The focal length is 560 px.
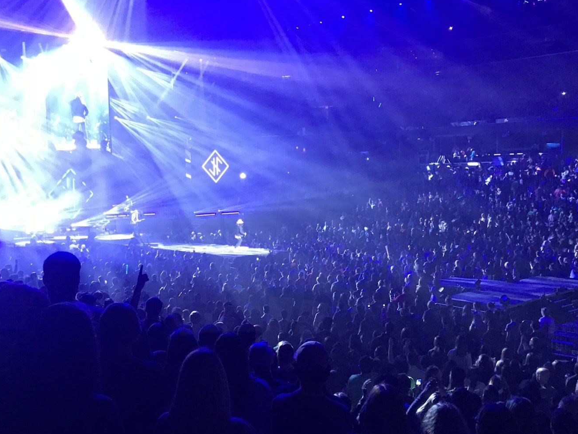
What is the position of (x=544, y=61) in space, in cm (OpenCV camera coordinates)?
(1407, -849, 3277)

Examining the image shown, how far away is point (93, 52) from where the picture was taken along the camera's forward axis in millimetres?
23602

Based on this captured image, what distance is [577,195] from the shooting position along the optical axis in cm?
2274

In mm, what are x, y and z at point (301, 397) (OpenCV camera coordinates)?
(60, 900, 2729)

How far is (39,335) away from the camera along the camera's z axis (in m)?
2.20

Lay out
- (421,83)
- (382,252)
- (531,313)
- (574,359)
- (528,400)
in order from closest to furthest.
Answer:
(528,400) → (574,359) → (531,313) → (382,252) → (421,83)

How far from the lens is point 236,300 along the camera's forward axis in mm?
10868

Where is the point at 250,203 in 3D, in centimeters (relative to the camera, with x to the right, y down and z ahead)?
(-239, -80, 3429)

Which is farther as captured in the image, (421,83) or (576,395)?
(421,83)

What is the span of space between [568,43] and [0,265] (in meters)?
30.1

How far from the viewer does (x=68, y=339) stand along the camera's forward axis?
85.2 inches

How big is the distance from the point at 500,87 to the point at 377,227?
16106 mm

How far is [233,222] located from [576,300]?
65.9 ft

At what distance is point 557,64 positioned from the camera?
3239 cm

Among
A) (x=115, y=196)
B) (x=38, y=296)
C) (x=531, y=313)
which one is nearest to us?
(x=38, y=296)

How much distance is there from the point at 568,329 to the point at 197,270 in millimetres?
8122

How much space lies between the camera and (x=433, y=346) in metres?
7.80

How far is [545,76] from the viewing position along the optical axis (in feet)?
108

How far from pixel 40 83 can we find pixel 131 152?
33.7 feet

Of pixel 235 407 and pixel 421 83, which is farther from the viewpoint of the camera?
pixel 421 83

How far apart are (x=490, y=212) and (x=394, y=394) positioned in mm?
22362

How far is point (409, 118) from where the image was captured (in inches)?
1468
